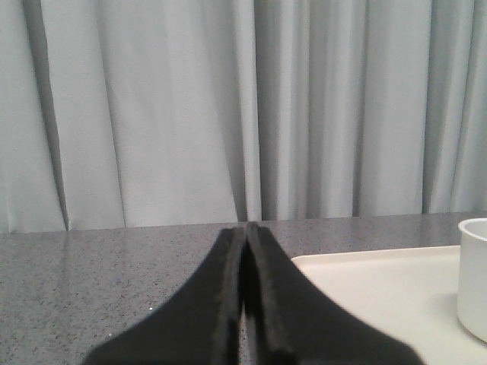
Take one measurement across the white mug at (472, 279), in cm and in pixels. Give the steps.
Physical size ≈ 9.6 cm
Opposite edges: (472, 219), (472, 333)
Size in the image = 333 - 219 = 114 px
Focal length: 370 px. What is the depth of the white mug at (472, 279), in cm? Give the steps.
Distance from the camera = focal length × physical size / size in the image = 370 × 9.6 / 114 = 31.2 cm
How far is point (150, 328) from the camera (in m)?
0.065
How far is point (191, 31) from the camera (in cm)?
59.2
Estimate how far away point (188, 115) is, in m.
0.616
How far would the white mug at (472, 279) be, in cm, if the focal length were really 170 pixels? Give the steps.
Distance from the camera = focal length × physical size / size in the image = 170 × 9.6 / 114 = 14.3 cm
